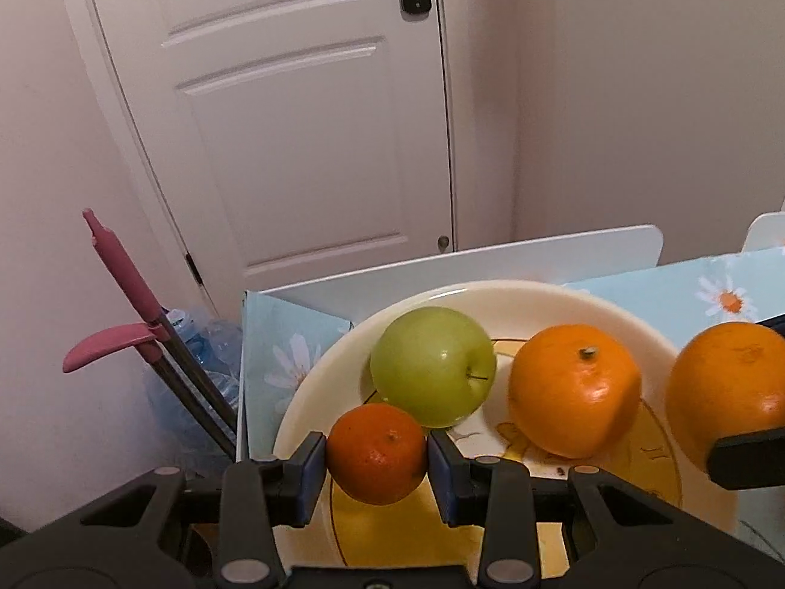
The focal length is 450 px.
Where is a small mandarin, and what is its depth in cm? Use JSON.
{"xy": [377, 453], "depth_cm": 13.8}
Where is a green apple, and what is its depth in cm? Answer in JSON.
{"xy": [433, 365], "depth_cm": 18.2}
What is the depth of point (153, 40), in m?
0.751
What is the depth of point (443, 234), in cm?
129.0
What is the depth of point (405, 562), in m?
0.170
